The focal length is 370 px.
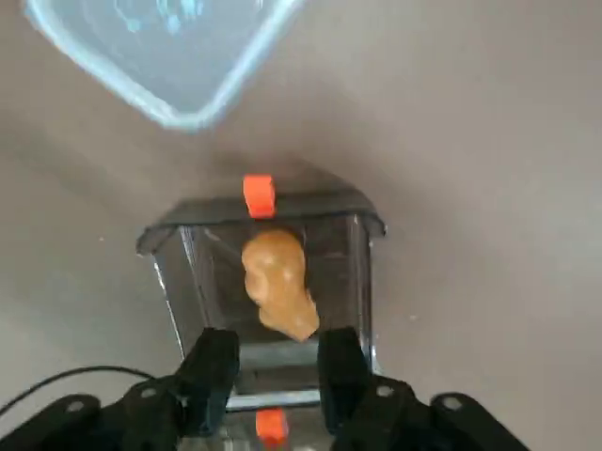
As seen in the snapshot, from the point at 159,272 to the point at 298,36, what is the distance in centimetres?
17.5

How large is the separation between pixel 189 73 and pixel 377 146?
111 millimetres

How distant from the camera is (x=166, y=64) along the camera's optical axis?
0.637 feet

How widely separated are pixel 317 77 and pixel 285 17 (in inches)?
1.30

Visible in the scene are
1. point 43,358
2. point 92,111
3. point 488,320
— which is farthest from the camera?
point 43,358

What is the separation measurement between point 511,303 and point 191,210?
0.743 feet

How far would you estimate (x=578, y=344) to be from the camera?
0.879ft

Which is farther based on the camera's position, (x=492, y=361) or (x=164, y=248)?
(x=492, y=361)

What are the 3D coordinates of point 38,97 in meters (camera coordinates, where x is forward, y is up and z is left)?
(0.204, 0.075, 0.150)

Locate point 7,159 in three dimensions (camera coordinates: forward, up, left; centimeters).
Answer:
(22.0, 4.3, 18.1)

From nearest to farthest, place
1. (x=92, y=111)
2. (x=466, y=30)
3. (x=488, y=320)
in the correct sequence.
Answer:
(x=466, y=30) → (x=92, y=111) → (x=488, y=320)

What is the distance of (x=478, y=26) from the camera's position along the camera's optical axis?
0.18m

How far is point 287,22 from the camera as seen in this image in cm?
18.3

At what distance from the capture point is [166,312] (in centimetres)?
26.6

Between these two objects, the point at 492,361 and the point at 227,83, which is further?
the point at 492,361

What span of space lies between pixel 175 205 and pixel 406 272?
0.16 meters

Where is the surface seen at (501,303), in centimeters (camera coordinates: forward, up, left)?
(25.4, -5.3, -13.9)

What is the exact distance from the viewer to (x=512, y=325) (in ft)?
0.86

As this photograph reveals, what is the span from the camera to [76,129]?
0.693 ft

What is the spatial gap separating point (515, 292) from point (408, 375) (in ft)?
0.34

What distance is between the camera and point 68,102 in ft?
0.67

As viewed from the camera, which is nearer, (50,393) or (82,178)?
(82,178)

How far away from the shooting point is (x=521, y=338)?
0.27 metres
